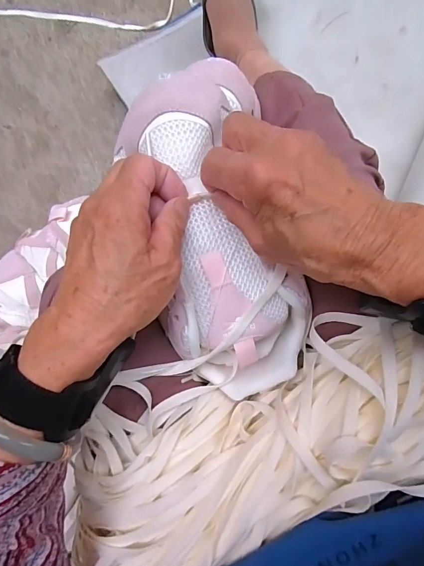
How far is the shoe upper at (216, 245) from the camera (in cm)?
26.7
